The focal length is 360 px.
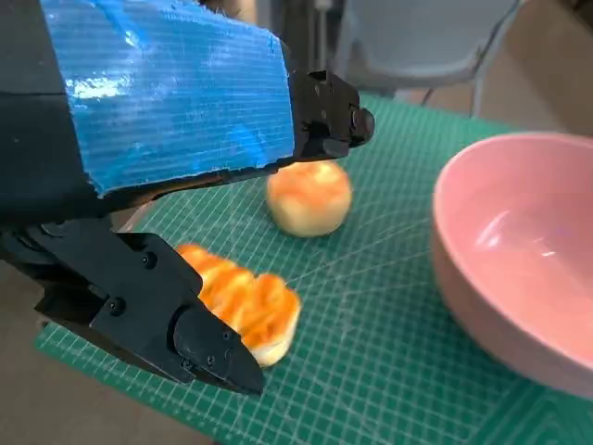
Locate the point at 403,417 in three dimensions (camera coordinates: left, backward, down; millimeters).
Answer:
(-72, -239, 128)

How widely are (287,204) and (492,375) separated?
20.1 centimetres

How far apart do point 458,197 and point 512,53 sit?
227.5 centimetres

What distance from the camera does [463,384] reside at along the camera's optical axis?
0.830ft

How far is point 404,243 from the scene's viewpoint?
332mm

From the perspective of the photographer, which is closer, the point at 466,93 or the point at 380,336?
the point at 380,336

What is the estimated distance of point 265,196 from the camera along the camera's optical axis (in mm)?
368

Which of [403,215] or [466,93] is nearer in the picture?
[403,215]

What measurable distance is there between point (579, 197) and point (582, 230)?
28 millimetres

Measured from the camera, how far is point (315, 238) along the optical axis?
0.33 m

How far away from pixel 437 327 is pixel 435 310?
0.050 feet

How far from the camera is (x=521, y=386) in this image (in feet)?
0.83

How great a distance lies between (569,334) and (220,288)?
25.9cm

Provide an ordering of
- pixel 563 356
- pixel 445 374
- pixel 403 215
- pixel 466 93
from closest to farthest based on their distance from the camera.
pixel 563 356 → pixel 445 374 → pixel 403 215 → pixel 466 93

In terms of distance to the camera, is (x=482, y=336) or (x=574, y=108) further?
(x=574, y=108)

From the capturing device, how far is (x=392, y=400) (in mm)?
246

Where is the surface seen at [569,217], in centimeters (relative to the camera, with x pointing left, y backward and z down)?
(-23.0, -30.2, -0.6)

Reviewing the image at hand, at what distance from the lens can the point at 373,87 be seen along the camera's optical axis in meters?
1.13

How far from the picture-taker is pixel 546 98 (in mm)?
1738

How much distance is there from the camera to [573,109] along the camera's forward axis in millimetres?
1683

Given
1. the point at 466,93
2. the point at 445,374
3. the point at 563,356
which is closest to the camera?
the point at 563,356

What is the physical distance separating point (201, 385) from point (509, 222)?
0.28 m

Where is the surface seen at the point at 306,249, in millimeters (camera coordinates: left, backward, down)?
(-10, -326, 22)
